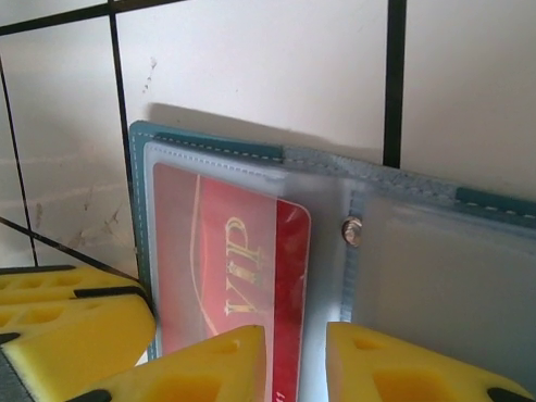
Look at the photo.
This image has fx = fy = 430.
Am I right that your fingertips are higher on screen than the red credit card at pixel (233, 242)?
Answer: No
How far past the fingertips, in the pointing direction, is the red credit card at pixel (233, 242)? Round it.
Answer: 0.02 metres
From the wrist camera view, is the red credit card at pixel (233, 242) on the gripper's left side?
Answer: Yes
